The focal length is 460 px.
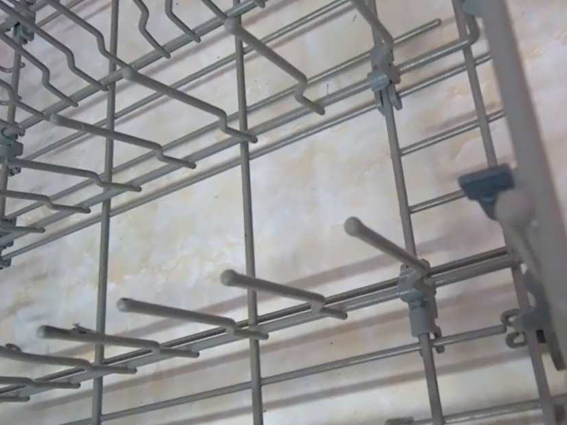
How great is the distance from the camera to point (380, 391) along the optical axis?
218 mm

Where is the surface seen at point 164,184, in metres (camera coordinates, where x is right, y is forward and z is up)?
(-0.075, 0.349, 0.017)

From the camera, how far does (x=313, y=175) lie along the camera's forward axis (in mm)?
278

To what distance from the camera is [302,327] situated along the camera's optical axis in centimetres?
25.4

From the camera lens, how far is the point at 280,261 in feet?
0.905

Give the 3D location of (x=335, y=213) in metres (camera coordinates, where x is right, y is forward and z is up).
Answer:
(0.031, 0.262, -0.001)

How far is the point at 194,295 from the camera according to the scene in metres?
0.309

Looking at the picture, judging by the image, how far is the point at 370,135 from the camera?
26.3 centimetres

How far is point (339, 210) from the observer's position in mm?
261

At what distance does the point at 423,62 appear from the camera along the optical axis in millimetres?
258

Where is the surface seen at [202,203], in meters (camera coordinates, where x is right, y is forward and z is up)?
(-0.047, 0.324, 0.004)

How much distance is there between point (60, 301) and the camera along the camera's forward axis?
37.9cm
